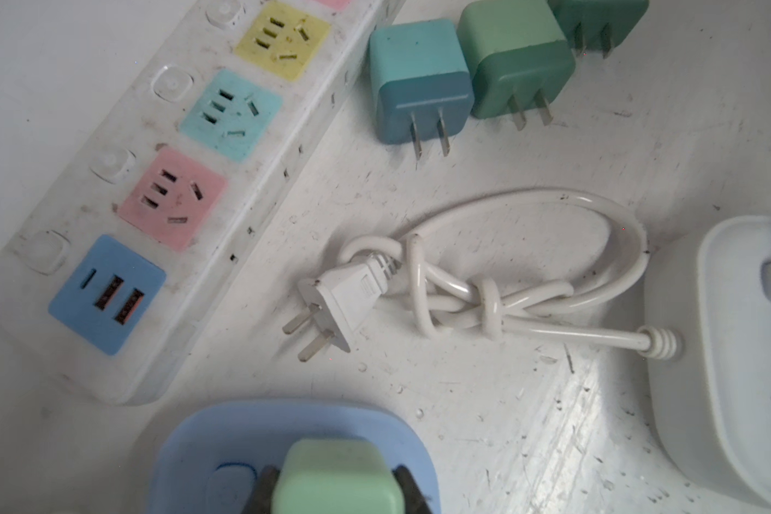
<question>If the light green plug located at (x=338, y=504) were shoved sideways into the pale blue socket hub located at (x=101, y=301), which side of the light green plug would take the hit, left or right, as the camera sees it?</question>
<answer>left</answer>
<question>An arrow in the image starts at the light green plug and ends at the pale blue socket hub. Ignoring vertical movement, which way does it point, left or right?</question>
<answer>left</answer>
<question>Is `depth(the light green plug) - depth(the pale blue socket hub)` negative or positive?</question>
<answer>negative</answer>
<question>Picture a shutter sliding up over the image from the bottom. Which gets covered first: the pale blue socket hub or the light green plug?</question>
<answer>the light green plug</answer>
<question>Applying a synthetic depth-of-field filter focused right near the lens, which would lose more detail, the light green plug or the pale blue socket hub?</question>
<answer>the pale blue socket hub</answer>
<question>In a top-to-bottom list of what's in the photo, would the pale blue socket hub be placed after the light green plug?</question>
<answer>no</answer>
